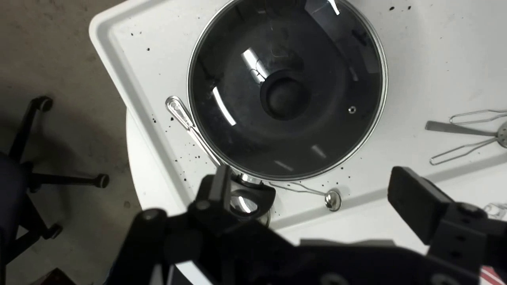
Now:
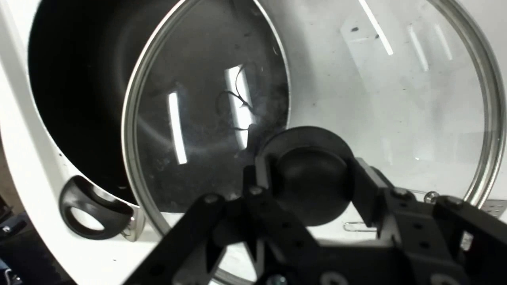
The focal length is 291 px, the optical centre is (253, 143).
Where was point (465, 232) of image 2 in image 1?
on the gripper
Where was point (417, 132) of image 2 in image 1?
[465, 66]
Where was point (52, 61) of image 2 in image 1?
[196, 97]
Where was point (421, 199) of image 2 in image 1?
[486, 117]
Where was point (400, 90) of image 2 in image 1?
[441, 39]
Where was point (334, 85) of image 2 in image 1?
[391, 52]
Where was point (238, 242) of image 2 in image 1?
on the gripper
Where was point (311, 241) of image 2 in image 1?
on the gripper
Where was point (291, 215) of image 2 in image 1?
on the gripper
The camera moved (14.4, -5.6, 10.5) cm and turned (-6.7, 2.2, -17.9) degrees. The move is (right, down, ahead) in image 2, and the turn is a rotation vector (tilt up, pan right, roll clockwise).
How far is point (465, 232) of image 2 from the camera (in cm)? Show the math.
In image 1: it moves with the camera, so can't triangulate
Estimated depth ≈ 11.2 cm
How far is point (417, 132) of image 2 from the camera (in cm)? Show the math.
In image 1: (465, 66)
Lens distortion: small
With the camera's turn undone = (465, 66) rotated by (6.7, -2.2, 17.9) degrees = (472, 100)
Disparity in x = 472 - 417 = 55 px
Pixels from centre = 472 - 253 = 219 px
Depth = (focal length × move right - pixels from centre × move ahead) / disparity = (291 × 14.4 - 219 × 10.5) / 55 = (4190.4 - 2299.5) / 55 = 1890.9 / 55 = 34.4 cm
